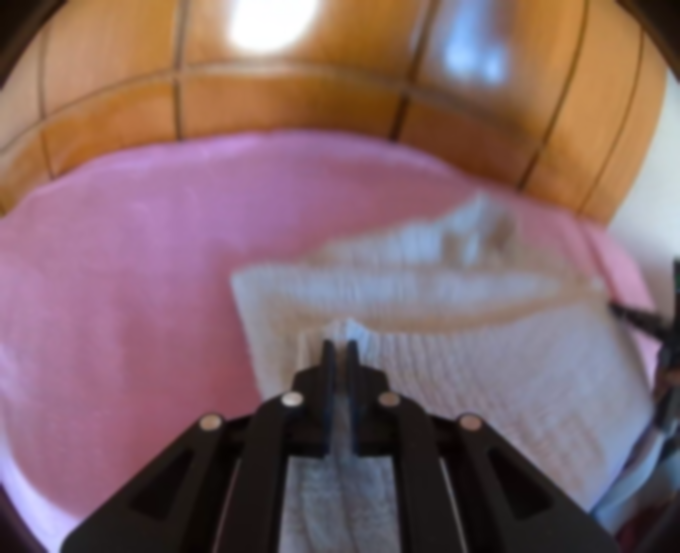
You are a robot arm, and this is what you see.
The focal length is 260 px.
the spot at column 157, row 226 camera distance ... 7.7 inches
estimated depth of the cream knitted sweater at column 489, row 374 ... 5.8 inches
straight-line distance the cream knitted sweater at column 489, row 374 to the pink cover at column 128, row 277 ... 10.9 inches
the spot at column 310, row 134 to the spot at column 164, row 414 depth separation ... 10.0 inches
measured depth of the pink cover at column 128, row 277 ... 6.1 inches
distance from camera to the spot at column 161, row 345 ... 5.2 inches
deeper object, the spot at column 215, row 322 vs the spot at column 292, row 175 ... the spot at column 292, row 175
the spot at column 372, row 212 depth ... 10.7 inches
